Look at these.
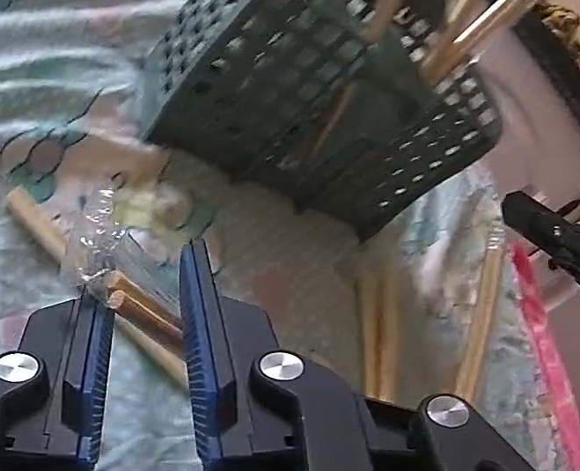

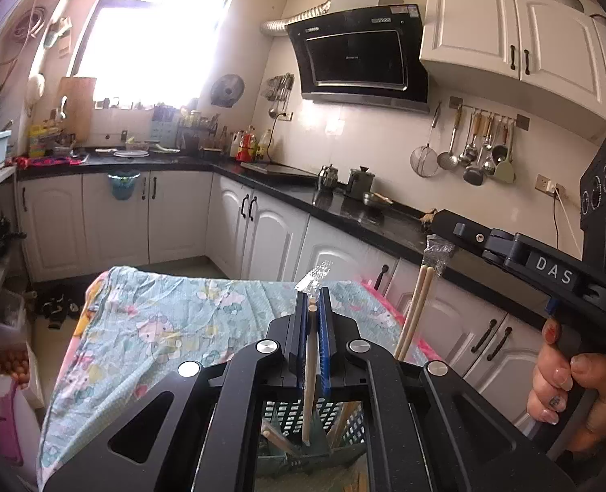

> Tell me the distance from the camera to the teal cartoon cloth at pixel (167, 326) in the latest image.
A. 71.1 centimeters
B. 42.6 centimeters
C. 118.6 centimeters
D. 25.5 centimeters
B
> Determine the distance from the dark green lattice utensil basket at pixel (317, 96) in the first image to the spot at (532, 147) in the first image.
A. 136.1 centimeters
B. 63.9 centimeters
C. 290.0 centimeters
B
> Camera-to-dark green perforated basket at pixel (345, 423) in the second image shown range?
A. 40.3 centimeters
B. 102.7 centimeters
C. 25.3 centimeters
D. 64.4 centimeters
C
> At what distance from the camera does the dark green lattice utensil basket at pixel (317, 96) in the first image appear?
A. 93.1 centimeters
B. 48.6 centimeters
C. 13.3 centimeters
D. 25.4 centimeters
D
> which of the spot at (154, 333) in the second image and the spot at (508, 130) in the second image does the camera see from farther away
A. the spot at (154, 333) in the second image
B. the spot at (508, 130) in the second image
B
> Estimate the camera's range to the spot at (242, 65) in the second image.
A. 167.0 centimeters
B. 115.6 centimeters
A
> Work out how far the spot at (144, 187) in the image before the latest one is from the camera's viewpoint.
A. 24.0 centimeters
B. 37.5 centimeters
A
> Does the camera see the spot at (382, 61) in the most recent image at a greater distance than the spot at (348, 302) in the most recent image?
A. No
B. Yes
B
